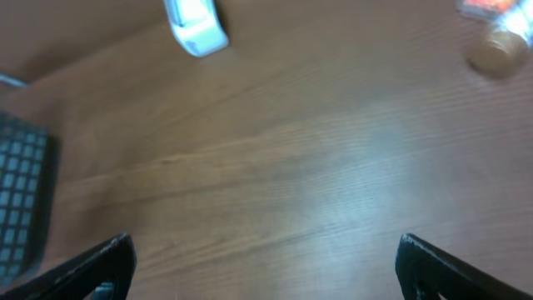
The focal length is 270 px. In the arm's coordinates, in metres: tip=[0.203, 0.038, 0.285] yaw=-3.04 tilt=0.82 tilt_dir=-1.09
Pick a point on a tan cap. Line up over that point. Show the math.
Tan cap: at (498, 54)
Spot straight below the gripper: (348, 242)
Gap right in the image ≈ 0.197 m
Gap up in the image ≈ 0.212 m
Image right, in the arm's axes = (cos(yaw), sin(yaw)) = (cos(-3.04), sin(-3.04)) = (-0.995, -0.101)
Image up, in the arm's axes = (-sin(yaw), cos(yaw)) = (0.101, -0.995)
Move = gap right × image right + gap up × image up = 0.197 × (-0.995, -0.101) + 0.212 × (0.101, -0.995) = (-0.175, -0.231) m
Goal = tip + move = (0.203, 0.038) + (-0.175, -0.231) = (0.028, -0.193) m
Distance to move = √((-0.175)² + (-0.231)²) = 0.290 m
Lined up already (within 0.02 m)? 0.290 ≥ 0.02, so no
